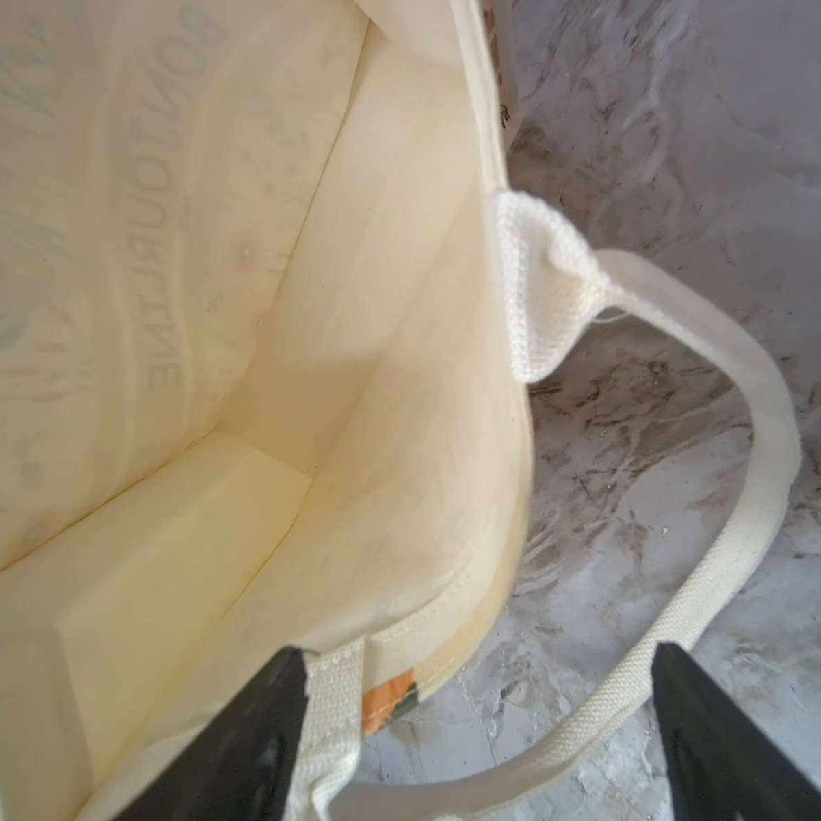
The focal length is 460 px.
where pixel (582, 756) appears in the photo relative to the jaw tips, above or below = below
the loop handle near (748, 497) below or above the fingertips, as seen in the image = above
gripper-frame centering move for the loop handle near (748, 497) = right by 12 centimeters, then down by 4 centimeters
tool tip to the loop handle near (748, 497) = 17 centimeters
